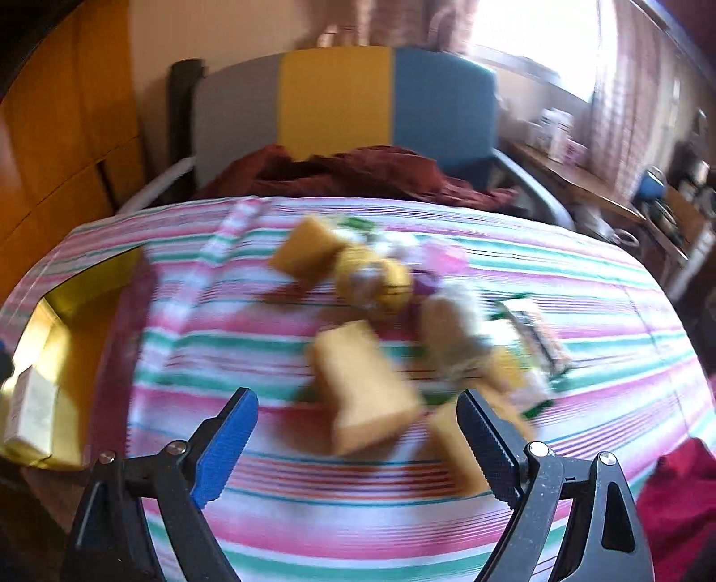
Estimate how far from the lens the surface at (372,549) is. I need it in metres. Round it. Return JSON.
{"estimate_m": 0.13}
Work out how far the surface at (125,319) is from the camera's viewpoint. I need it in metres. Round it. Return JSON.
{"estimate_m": 0.20}
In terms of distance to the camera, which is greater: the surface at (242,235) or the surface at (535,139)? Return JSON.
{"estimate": "surface at (535,139)"}
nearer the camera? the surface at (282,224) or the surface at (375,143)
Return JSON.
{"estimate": "surface at (282,224)"}
